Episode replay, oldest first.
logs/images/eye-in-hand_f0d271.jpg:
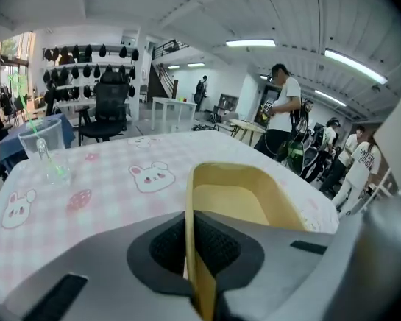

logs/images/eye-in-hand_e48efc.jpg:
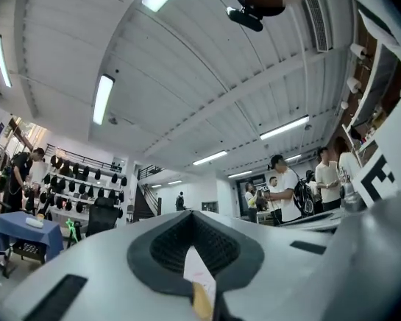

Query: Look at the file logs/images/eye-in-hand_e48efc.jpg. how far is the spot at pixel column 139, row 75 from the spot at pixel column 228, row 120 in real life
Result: The estimated distance from the spot at pixel column 139, row 75 to the spot at pixel column 228, row 120 is 2.08 meters.
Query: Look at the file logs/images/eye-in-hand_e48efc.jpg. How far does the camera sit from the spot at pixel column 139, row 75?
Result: From the lens, the spot at pixel column 139, row 75 is about 1.37 meters away.
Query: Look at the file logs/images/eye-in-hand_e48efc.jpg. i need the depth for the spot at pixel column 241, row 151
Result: The spot at pixel column 241, row 151 lies at roughly 3.97 meters from the camera.
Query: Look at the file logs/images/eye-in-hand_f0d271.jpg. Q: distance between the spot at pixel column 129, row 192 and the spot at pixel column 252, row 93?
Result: The distance of the spot at pixel column 129, row 192 from the spot at pixel column 252, row 93 is about 6.21 meters.
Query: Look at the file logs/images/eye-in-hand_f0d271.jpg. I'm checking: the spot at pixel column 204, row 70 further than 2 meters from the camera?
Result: yes
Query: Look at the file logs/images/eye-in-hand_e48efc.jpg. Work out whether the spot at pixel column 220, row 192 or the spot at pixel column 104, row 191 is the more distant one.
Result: Depth comparison of the spot at pixel column 220, row 192 and the spot at pixel column 104, row 191: the farther is the spot at pixel column 220, row 192.
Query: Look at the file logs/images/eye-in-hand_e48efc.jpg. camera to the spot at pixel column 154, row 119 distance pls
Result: The spot at pixel column 154, row 119 sits 2.37 meters from the camera.
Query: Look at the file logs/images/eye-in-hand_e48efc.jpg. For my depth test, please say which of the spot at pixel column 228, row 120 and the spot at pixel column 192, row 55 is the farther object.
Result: When the spot at pixel column 228, row 120 and the spot at pixel column 192, row 55 are compared by camera distance, the farther is the spot at pixel column 228, row 120.
